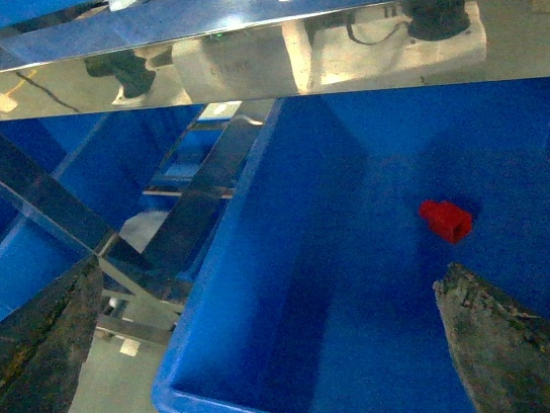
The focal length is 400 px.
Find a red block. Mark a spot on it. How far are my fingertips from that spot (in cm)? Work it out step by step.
Where the fingertips would meet: pixel (267, 267), depth ≈ 10.1 cm
Red block: pixel (448, 219), depth ≈ 48.9 cm
Forward = object depth − fingertip depth = 48.9 − 10.1 = 38.8 cm
Right of the fingertips ≈ 25.5 cm
Down from the fingertips ≈ 3.0 cm
Distance = √(forward² + right² + down²) = √(38.8² + 25.5² + 3.0²) = 46.5 cm
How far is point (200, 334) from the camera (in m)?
0.346
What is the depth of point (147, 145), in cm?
81.6
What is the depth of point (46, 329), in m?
0.073
